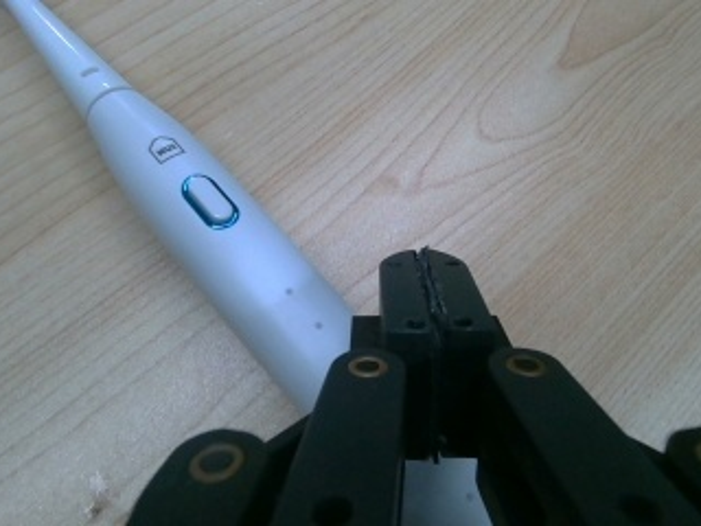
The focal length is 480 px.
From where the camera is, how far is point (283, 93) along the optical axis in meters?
0.15

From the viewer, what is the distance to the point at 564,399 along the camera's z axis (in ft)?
0.21

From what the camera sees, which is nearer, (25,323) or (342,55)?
(25,323)

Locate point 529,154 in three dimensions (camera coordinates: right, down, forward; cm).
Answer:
(5.6, -3.4, 14.5)

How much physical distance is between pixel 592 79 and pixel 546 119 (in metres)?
0.03

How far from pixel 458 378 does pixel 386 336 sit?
0.01m

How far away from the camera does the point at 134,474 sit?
11.3 cm

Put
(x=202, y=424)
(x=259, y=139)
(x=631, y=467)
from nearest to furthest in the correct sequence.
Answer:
(x=631, y=467) < (x=202, y=424) < (x=259, y=139)

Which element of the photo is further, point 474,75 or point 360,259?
point 474,75

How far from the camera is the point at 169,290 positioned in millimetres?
126

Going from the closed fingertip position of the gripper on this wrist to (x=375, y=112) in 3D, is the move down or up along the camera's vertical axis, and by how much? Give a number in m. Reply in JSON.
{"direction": "up", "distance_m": 0.053}

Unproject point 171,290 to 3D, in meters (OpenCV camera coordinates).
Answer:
(-0.047, 0.007, 0.126)

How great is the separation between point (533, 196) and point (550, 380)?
0.09 meters

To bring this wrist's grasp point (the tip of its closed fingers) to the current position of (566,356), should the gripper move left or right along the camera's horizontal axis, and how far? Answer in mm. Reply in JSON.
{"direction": "right", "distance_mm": 44}

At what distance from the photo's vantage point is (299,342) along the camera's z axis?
0.299ft

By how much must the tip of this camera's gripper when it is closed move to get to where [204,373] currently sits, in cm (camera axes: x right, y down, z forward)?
(-5.1, 2.1, 0.8)

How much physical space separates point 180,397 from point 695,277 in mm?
148

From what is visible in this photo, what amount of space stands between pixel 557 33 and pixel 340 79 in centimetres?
7.9

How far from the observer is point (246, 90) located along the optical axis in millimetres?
146

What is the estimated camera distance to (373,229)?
0.442 feet

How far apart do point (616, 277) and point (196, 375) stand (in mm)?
119

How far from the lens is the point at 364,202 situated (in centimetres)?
13.7

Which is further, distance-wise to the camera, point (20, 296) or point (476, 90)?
point (476, 90)

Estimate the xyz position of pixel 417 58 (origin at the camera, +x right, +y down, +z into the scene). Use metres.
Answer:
(0.022, -0.067, 0.154)

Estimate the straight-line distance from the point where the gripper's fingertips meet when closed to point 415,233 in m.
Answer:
0.03

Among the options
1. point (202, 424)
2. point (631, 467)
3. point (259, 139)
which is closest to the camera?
point (631, 467)

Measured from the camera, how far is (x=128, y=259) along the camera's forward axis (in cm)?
12.8
